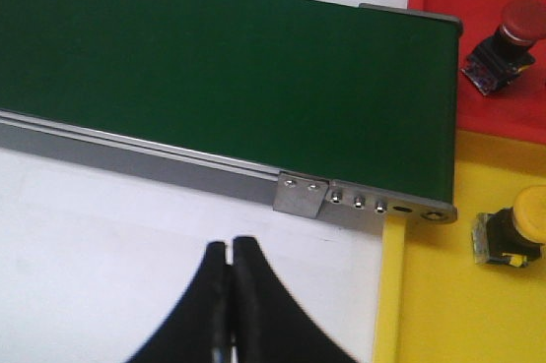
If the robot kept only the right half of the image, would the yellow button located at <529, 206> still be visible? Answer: yes
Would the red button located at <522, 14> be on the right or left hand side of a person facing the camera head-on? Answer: left
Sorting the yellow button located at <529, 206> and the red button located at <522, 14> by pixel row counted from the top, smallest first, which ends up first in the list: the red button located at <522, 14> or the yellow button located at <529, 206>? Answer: the red button
